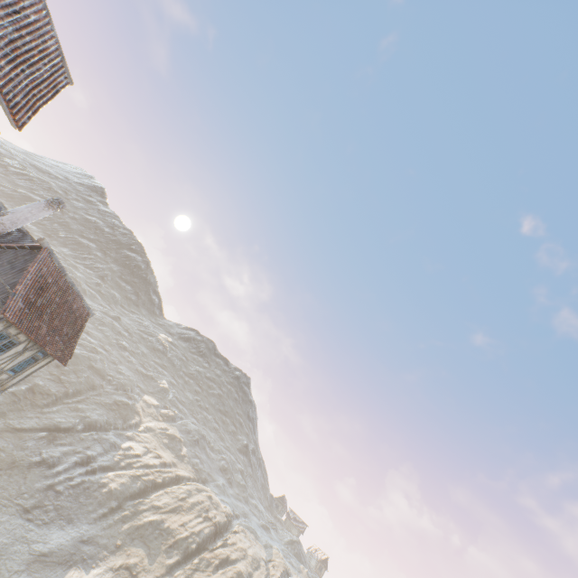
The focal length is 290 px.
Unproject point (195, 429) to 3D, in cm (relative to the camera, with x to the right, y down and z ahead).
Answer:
(-2080, 3125, 6431)

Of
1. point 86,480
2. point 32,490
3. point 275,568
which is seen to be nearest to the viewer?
point 32,490

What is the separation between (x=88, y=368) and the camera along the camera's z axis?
4778cm

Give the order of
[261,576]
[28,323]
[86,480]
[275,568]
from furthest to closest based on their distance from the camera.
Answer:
[275,568]
[261,576]
[86,480]
[28,323]

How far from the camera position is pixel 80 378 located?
44.1 metres

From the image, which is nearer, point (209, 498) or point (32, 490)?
point (32, 490)

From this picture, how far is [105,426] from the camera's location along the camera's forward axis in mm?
41281

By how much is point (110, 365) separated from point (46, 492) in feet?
101

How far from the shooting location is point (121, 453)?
3888 cm

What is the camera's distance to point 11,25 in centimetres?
884

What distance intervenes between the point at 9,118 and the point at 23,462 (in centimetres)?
3360

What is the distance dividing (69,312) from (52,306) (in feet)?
6.19

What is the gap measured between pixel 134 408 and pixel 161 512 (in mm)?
19908

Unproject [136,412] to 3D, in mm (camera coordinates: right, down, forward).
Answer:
(-26608, 21555, 50531)

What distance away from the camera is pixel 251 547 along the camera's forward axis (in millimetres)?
41844

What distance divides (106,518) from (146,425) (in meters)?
21.1

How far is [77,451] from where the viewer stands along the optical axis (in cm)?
3347

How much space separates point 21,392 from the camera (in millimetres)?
33312

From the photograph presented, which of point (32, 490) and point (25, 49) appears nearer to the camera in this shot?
point (25, 49)

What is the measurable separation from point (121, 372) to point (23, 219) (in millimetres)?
50595

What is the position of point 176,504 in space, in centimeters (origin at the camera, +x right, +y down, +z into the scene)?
(-1485, 2844, 3816)

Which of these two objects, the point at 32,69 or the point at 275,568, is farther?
the point at 275,568

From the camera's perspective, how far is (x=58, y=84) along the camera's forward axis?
1119cm
